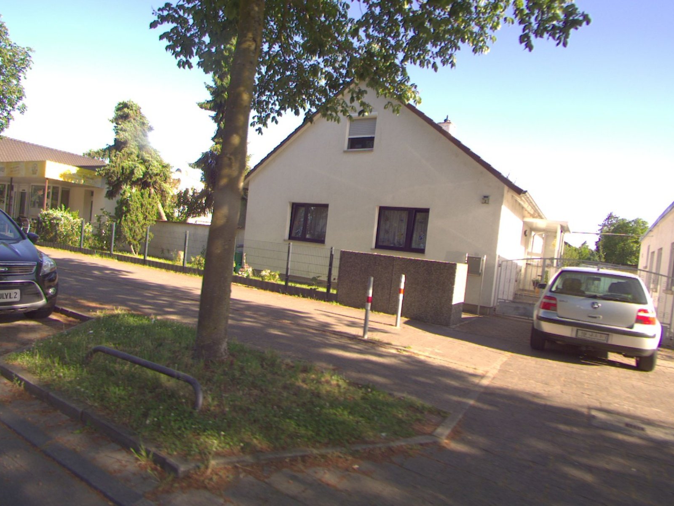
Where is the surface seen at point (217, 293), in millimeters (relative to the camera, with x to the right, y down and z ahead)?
(-1227, 397, 4234)

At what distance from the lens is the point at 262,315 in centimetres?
758

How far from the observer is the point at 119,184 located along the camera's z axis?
58.3 feet

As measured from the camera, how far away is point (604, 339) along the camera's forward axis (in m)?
6.15

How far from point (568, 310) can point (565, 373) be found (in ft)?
3.63

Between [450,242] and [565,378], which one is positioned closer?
[565,378]

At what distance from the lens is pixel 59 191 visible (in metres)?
21.2

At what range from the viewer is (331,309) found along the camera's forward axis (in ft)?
29.3

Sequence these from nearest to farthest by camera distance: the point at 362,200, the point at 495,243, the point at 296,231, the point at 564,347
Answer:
the point at 564,347, the point at 495,243, the point at 362,200, the point at 296,231

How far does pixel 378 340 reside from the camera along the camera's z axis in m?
6.47

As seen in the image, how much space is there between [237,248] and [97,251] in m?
15.0

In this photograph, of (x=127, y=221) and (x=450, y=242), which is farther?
(x=127, y=221)

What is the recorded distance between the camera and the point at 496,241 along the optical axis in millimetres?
10669

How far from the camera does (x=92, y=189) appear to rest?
2057cm

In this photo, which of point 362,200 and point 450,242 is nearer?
point 450,242

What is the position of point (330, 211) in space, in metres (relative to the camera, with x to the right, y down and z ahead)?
(-0.22, -1.27, 13.25)

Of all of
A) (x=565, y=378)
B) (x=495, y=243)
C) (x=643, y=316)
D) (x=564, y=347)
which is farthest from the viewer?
(x=495, y=243)

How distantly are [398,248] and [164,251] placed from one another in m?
10.9

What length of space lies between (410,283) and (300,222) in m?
6.47

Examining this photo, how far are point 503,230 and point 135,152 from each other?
15.2 m

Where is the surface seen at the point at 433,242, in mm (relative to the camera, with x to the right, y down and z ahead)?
(2661, -284, 11546)

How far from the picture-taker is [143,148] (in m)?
18.2

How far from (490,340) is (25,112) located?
2047 centimetres
